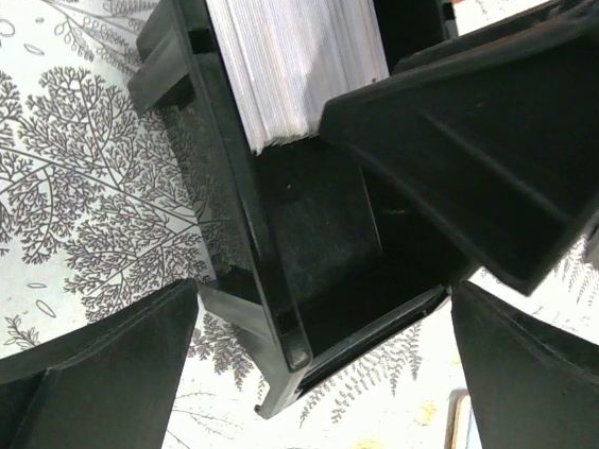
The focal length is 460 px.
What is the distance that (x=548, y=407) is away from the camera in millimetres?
80

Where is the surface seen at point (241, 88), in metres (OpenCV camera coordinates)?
(-0.017, -0.040, 0.137)

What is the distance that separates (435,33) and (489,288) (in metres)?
0.20

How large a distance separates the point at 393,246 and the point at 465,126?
5.80 inches

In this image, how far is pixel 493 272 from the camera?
0.374 feet

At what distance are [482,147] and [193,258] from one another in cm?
14.0

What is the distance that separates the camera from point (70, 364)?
0.08 metres

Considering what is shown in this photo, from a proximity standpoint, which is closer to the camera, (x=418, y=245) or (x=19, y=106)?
(x=19, y=106)

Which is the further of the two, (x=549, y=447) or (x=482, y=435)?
(x=482, y=435)

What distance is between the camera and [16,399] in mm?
66

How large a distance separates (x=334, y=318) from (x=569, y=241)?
0.14 m

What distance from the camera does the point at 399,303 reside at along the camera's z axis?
0.722 feet

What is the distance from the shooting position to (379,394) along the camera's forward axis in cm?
26.8

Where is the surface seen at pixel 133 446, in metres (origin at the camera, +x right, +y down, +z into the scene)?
(-0.037, 0.049, 0.103)

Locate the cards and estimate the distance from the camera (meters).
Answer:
(289,54), 0.146 meters

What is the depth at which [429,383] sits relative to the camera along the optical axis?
0.29 m

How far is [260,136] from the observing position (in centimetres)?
14.0

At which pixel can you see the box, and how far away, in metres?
(325, 246), 0.247 metres

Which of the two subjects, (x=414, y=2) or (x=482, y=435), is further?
(x=414, y=2)
